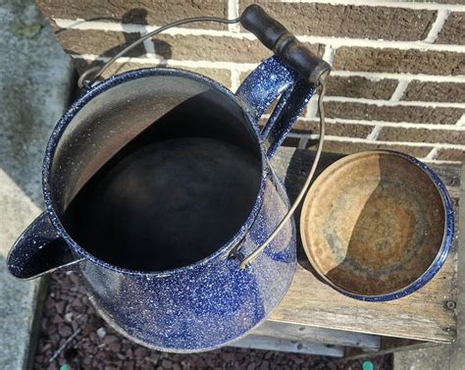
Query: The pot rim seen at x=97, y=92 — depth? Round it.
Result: about 74cm
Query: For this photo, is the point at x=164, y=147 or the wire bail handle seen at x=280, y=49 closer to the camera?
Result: the wire bail handle seen at x=280, y=49
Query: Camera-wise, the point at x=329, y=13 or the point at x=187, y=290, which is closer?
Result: the point at x=187, y=290
